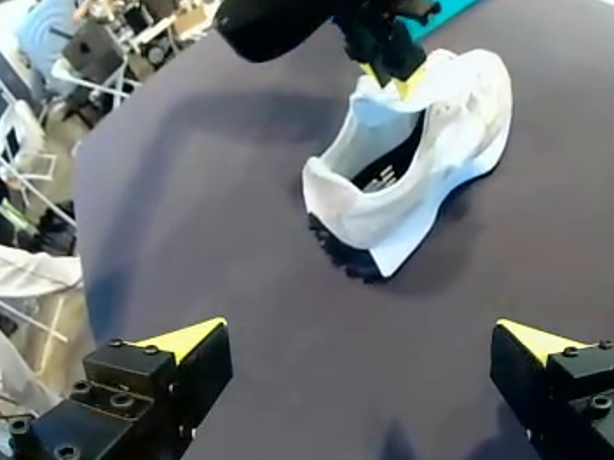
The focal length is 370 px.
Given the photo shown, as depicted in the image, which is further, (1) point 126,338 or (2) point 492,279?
(1) point 126,338

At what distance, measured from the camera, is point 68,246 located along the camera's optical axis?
80.40 inches

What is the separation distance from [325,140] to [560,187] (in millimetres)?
286

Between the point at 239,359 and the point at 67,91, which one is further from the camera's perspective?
the point at 67,91

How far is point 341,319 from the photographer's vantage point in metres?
0.328

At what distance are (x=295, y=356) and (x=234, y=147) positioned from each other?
0.321 metres

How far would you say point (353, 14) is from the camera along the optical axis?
0.196 meters

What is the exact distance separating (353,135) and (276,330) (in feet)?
0.654

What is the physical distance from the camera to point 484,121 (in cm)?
30.6

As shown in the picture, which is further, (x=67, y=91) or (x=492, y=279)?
(x=67, y=91)

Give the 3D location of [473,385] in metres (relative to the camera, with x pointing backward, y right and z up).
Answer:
(-0.251, 0.126, -0.128)

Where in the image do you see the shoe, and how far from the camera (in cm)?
(417, 157), 27.5 cm

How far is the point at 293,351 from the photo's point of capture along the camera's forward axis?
331 mm

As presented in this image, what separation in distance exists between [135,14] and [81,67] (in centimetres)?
143.0

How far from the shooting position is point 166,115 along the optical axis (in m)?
0.681

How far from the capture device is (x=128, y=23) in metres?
3.180

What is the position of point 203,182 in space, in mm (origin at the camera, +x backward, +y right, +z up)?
(-512, -151, 66)

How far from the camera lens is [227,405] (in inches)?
12.93
